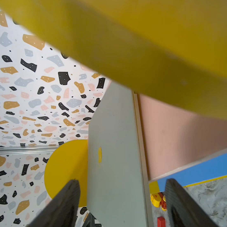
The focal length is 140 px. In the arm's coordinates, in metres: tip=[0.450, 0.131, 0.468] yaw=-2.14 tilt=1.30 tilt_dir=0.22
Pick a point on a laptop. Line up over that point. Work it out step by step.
Laptop: at (116, 155)
Where the gripper would land: (162, 182)
Gap right in the picture ≈ -0.106 m
Gap up in the picture ≈ 0.015 m
Picture right, in the arm's axes = (cos(yaw), sin(yaw)) = (cos(-2.14), sin(-2.14)) = (-0.539, -0.842)
Picture up, in the arm's axes = (-sin(yaw), cos(yaw)) = (0.842, -0.539)
Move = gap right · picture right + gap up · picture up = -0.106 · (-0.539, -0.842) + 0.015 · (0.842, -0.539) = (0.070, 0.081) m
Goal = tip + move = (0.450, 0.131) + (0.070, 0.081) = (0.520, 0.212) m
Length of the move = √(0.070² + 0.081²) = 0.107 m
Lined up already (within 0.02 m)? 0.107 ≥ 0.02, so no
